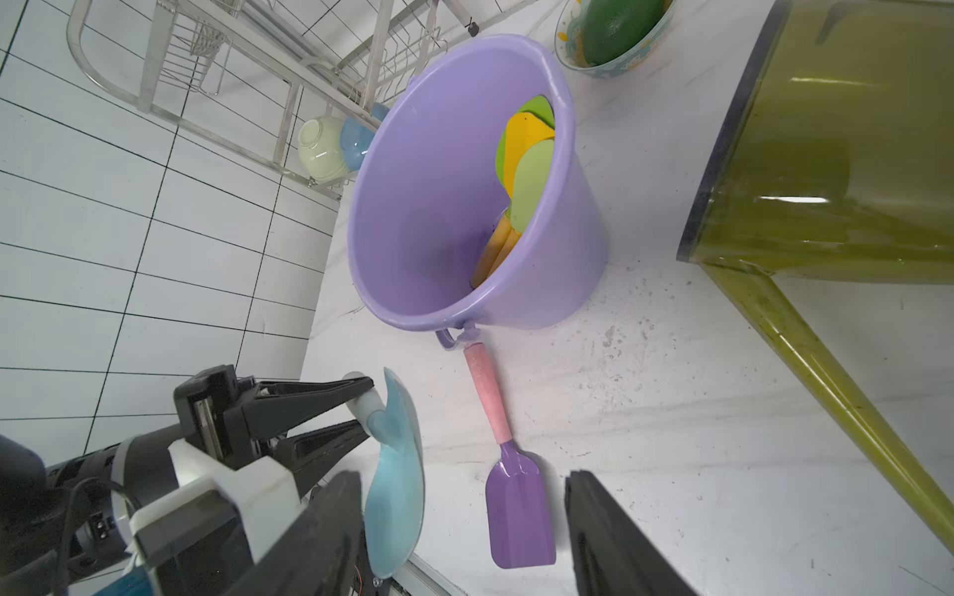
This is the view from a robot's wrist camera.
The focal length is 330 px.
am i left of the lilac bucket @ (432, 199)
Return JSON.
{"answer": false}
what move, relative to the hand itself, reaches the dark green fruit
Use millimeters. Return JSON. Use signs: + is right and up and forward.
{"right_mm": 142, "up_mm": 165, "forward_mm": 327}
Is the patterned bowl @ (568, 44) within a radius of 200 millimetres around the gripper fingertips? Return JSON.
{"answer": false}
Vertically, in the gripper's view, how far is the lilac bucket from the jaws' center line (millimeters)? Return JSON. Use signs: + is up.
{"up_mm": 16}
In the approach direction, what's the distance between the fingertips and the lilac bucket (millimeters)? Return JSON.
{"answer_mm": 303}
